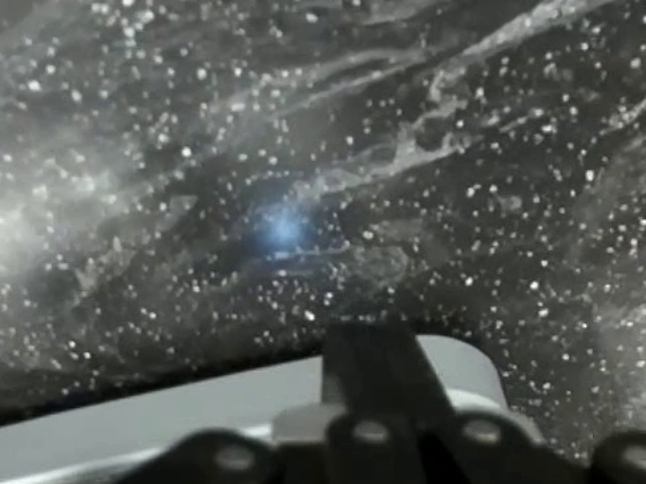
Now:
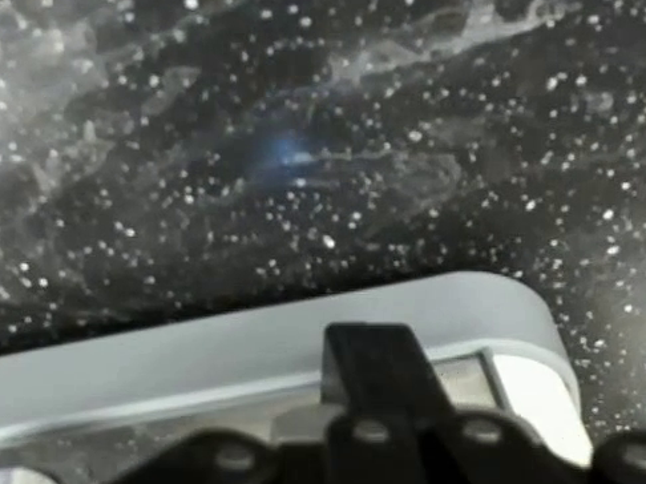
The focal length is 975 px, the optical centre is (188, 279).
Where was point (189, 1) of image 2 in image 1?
[185, 152]
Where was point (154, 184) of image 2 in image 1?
[169, 279]
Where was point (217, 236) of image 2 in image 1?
[220, 315]
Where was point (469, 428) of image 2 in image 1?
on the gripper
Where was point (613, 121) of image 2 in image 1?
[524, 216]
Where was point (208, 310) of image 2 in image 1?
[218, 371]
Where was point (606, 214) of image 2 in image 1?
[533, 285]
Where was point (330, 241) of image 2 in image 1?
[310, 315]
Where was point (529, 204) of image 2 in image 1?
[468, 280]
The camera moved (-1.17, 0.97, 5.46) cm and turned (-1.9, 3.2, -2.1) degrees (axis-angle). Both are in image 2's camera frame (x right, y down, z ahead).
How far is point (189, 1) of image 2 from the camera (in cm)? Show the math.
Same point in image 1: (185, 152)
Lens distortion: small
Corrected for the turn = (185, 152) rotated by (1.9, -3.2, 2.1) degrees = (136, 118)
Parallax in y = 118 - 1 = 117 px
Pixels from centre = 118 - 279 = -161 px
Depth = (focal length * move down - pixels from centre * move ahead) / parallax = (975 * 0.97 - (-161) * 5.46) / 117 = (945.75 - (-879.06)) / 117 = 1824.81 / 117 = 15.6 cm
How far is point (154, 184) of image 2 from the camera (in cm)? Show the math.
Same point in image 1: (169, 279)
Lens distortion: small
Corrected for the turn = (169, 279) rotated by (1.9, -3.2, 2.1) degrees = (115, 245)
Parallax in y = 245 - 184 = 61 px
Pixels from centre = 245 - 279 = -34 px
Depth = (focal length * move down - pixels from centre * move ahead) / parallax = (975 * 0.97 - (-34) * 5.46) / 61 = (945.75 - (-185.64)) / 61 = 1131.39 / 61 = 18.5 cm
